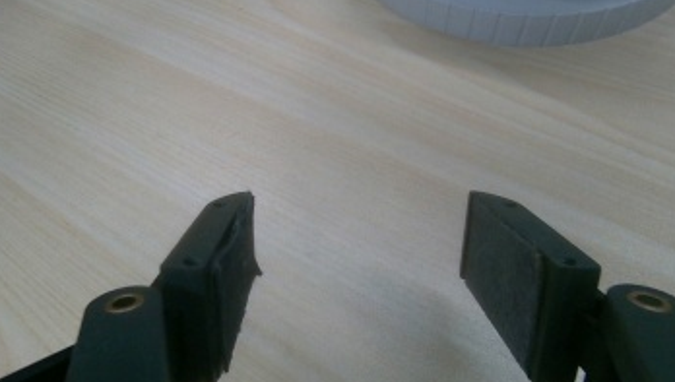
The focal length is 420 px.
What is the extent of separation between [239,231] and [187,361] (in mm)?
25

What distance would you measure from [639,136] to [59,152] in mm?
227

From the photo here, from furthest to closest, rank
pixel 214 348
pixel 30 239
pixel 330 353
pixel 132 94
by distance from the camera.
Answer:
pixel 132 94, pixel 30 239, pixel 330 353, pixel 214 348

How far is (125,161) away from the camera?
0.167 meters

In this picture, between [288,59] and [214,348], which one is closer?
[214,348]

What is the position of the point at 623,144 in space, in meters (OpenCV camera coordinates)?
(0.102, -0.017, 0.154)

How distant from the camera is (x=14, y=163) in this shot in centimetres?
17.1

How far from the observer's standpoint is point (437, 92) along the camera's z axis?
173 millimetres

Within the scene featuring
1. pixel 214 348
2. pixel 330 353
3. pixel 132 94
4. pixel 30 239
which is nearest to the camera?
pixel 214 348

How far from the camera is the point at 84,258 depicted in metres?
0.147

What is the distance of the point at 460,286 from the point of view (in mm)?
132

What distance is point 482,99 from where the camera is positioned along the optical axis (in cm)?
16.9

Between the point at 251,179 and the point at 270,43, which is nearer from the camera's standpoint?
the point at 251,179

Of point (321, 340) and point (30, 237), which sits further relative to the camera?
point (30, 237)

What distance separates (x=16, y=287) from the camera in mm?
143

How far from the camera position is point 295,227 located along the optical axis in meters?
0.147

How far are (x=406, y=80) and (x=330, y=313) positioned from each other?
0.330 ft

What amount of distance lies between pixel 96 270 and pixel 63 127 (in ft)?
0.247

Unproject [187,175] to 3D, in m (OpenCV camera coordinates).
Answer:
(-0.058, -0.006, 0.161)

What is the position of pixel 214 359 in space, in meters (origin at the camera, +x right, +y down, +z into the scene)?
(-0.020, 0.027, 0.068)

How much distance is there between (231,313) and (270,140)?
101 millimetres

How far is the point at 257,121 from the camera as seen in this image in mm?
172

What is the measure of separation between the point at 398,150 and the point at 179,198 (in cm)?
8.4
